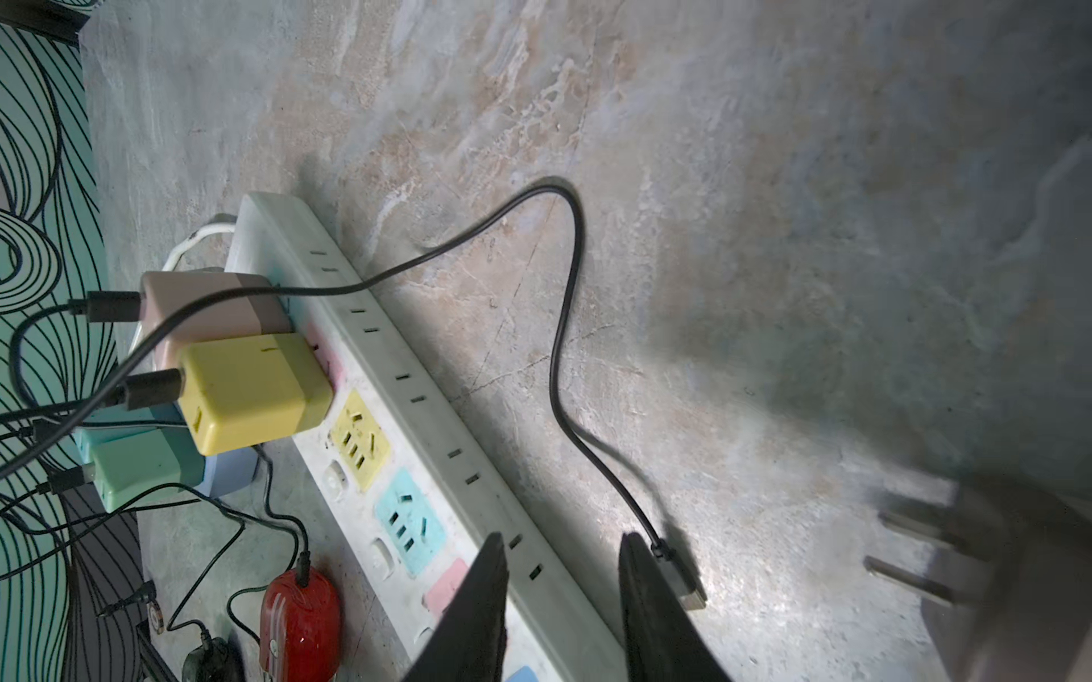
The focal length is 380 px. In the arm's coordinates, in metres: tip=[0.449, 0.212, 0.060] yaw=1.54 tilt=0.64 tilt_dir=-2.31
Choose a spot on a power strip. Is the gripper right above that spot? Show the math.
Power strip: pixel (414, 414)
Going straight down, the gripper lands at: (629, 475)
Gap right in the picture: about -0.089 m
Gap up in the picture: about 0.015 m
Picture right, in the arm's axes = (cos(yaw), sin(yaw)) = (cos(1.54), sin(1.54)) = (0.031, 1.000)
Picture up, in the arm's axes = (-sin(yaw), cos(yaw)) = (-1.000, 0.031)
Move = gap right * picture right + gap up * picture up = -0.089 * (0.031, 1.000) + 0.015 * (-1.000, 0.031) = (-0.018, -0.089) m
New position = tip + move = (0.449, 0.212) + (-0.018, -0.089) = (0.431, 0.123) m
Distance to move = sqrt((-0.018)^2 + (-0.089)^2) = 0.091 m
Lined up (within 0.02 m)? 0.091 >= 0.02, so no
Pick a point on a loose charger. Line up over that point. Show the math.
Loose charger: pixel (1004, 573)
Going straight down, the gripper lands at: (629, 475)
Gap right in the picture: about 0.088 m
Gap up in the picture: about 0.007 m (measured in the arm's xy plane; from this camera angle, the point appears below the landing spot)
Picture right, in the arm's axes = (cos(yaw), sin(yaw)) = (cos(1.54), sin(1.54)) = (0.031, 1.000)
Picture up, in the arm's axes = (-sin(yaw), cos(yaw)) = (-1.000, 0.031)
Move = gap right * picture right + gap up * picture up = 0.088 * (0.031, 1.000) + 0.007 * (-1.000, 0.031) = (-0.004, 0.088) m
New position = tip + move = (0.449, 0.212) + (-0.004, 0.088) = (0.445, 0.300) m
Distance to move = sqrt((-0.004)^2 + 0.088^2) = 0.088 m
Lined up to begin with (within 0.02 m)? 0.088 >= 0.02, so no
